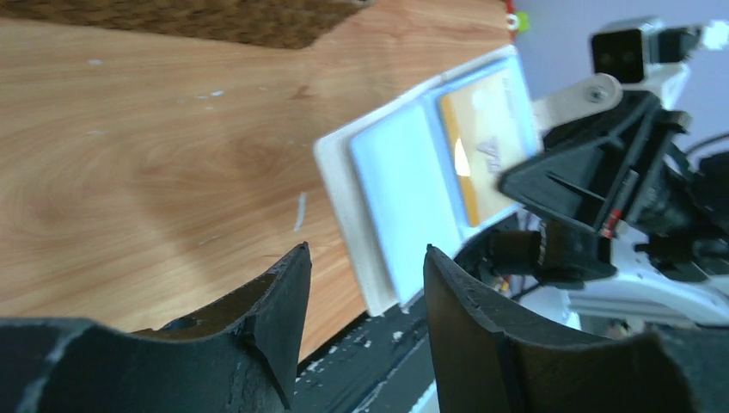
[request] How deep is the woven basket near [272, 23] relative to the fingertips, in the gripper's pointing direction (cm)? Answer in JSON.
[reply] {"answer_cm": 17.7}
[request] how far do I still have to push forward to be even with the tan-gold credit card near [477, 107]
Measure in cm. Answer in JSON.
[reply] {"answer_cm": 9.8}
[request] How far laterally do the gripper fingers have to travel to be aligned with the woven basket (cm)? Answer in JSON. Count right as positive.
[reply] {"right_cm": -6.7}
